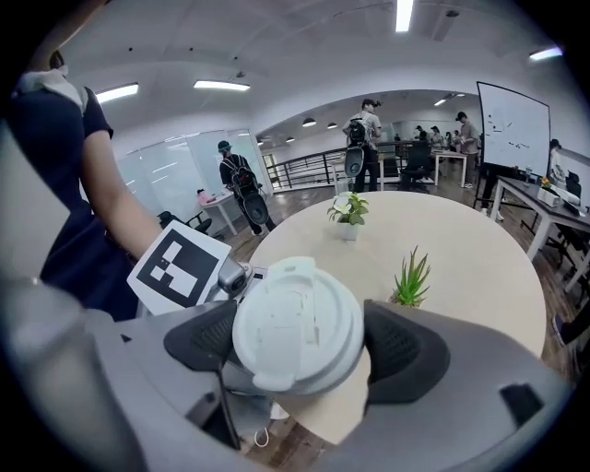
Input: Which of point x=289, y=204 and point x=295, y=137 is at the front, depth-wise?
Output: Point x=289, y=204
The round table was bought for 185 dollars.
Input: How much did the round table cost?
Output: The round table cost 185 dollars.
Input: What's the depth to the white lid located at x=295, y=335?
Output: 0.06 metres
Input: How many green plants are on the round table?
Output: There are two green plants on the round table.
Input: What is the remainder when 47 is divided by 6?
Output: The remainder is 5.
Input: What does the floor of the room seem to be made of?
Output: Wood or wood-look planks
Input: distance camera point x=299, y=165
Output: 3.97 metres
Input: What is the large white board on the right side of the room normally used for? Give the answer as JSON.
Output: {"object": "whiteboard", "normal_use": "writing and drawing notes with markers"}
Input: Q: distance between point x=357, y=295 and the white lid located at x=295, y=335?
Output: 0.26 metres
